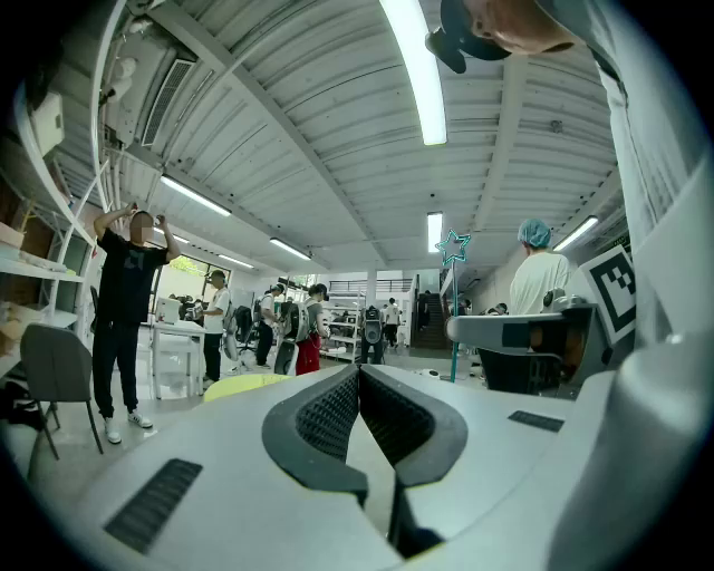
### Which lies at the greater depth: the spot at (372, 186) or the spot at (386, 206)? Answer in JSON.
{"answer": "spot at (386, 206)"}

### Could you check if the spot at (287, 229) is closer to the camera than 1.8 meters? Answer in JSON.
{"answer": false}

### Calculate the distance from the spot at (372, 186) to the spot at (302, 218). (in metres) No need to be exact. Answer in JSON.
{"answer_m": 1.5}

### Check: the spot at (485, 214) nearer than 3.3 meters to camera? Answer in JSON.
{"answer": true}

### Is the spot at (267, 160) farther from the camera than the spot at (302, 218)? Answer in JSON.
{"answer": false}

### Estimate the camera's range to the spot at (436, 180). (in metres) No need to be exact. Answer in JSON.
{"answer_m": 1.9}

